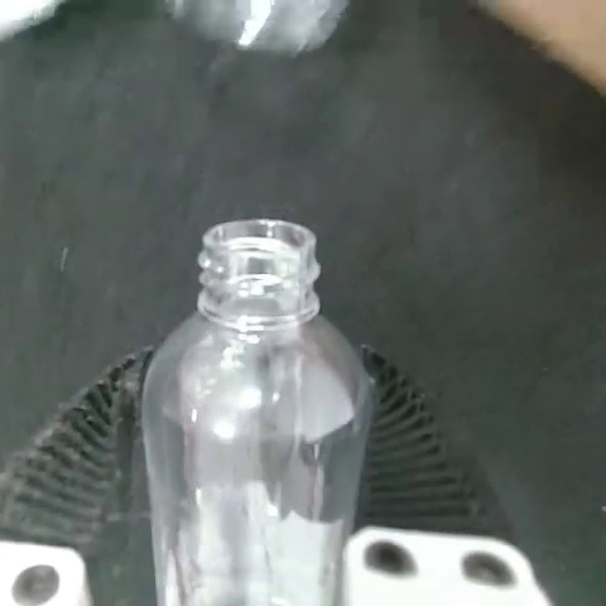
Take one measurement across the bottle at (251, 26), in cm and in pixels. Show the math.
Actual span ≈ 3.7 cm
Edges: (193, 26), (336, 26)
Span in pixels = 336 - 193 = 143 px
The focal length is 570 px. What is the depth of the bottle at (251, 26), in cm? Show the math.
Depth = focal length * actual span / span in pixels = 570 * 3.7 / 143 = 14.7 cm
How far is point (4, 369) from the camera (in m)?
0.157
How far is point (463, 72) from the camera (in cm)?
15.2
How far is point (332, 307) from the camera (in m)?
0.160
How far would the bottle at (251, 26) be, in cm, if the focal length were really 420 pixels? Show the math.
Depth = focal length * actual span / span in pixels = 420 * 3.7 / 143 = 10.9 cm
